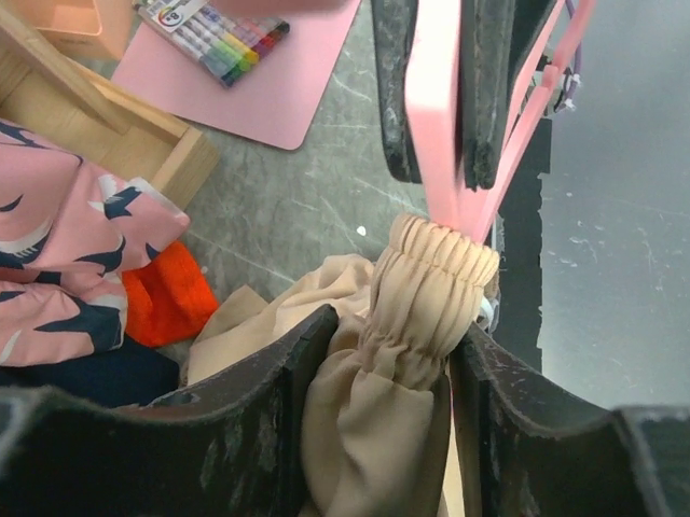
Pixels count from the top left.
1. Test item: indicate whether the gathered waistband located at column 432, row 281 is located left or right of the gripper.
Right
